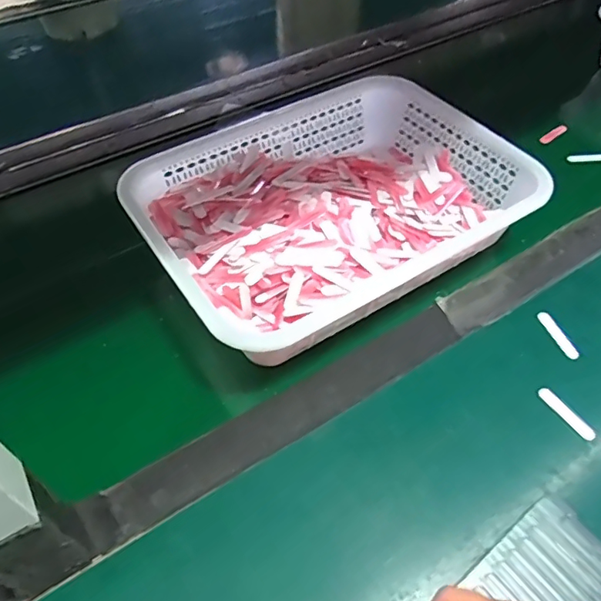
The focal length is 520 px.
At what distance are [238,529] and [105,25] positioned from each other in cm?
118.4

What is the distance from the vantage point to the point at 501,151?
53.1 cm

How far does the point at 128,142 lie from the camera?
2.192 feet

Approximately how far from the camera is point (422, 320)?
0.484 meters

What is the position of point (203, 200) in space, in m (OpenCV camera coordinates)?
(-0.095, -0.098, 0.512)

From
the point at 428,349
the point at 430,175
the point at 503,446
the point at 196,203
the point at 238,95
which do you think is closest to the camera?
the point at 503,446

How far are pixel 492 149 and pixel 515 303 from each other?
166 millimetres

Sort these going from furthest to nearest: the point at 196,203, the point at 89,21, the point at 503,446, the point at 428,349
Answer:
the point at 89,21, the point at 196,203, the point at 428,349, the point at 503,446

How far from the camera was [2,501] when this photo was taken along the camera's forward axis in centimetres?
25.7

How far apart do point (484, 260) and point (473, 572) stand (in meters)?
0.310

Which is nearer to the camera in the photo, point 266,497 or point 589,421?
point 266,497

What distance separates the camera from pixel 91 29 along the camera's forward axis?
114.3cm

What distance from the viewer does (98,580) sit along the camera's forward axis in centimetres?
34.6

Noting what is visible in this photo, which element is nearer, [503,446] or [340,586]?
[340,586]

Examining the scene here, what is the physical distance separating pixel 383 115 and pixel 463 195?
0.483 feet

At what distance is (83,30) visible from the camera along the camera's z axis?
113.4 centimetres

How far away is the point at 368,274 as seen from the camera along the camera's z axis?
0.452m

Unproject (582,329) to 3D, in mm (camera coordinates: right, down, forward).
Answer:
(259, 26, 476)

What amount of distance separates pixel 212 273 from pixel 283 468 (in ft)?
0.583

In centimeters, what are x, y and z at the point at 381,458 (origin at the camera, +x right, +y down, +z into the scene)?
(6.1, 12.0, 39.5)

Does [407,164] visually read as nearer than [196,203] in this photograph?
No

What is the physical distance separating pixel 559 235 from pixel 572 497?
286 mm

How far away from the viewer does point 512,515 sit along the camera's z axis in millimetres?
371
